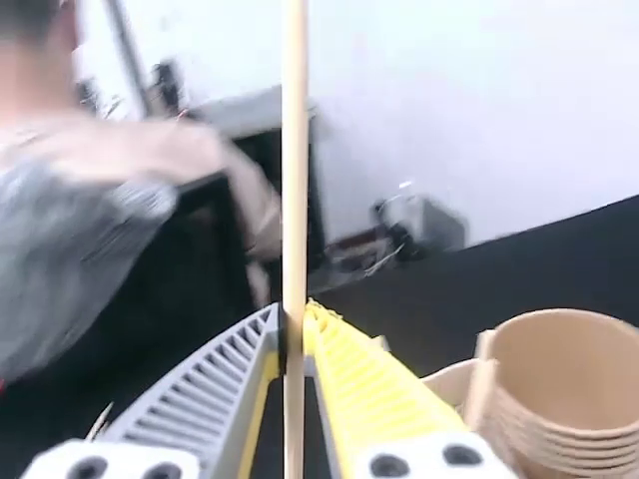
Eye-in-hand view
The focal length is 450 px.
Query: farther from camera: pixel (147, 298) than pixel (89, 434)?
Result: Yes.
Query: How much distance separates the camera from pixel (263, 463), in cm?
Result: Estimated at 38.7 centimetres.
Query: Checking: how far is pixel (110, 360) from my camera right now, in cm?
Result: Roughly 53.6 centimetres.
